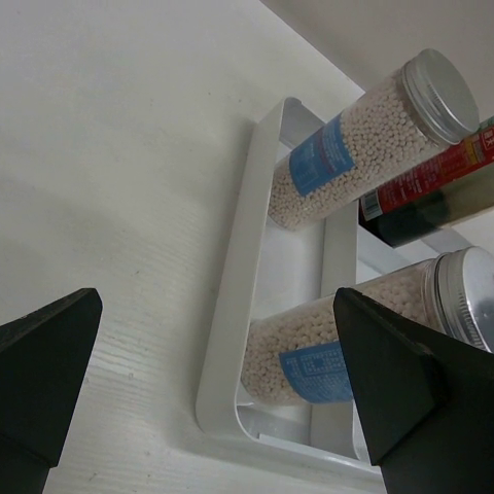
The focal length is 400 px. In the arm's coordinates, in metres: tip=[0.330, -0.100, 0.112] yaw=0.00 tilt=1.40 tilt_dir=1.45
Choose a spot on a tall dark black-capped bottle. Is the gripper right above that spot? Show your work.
Tall dark black-capped bottle: at (463, 186)
Going straight down, the gripper lands at: (115, 351)
Offset right in the image ≈ 0.210 m
Offset up in the image ≈ 0.130 m
Image right, in the arm's axes = (cos(yaw), sin(yaw)) = (cos(0.00), sin(0.00)) = (1.000, 0.000)
Image up, in the arm's axes = (-sin(yaw), cos(yaw)) = (0.000, 1.000)
Move = offset right × image right + offset up × image up = 0.210 × (1.000, 0.000) + 0.130 × (0.000, 1.000) = (0.210, 0.130) m
Target = tip + move = (0.330, -0.100) + (0.210, 0.130) = (0.540, 0.030) m
Length of the move = √(0.210² + 0.130²) = 0.247 m
Lined up (within 0.02 m)? 0.247 ≥ 0.02, so no
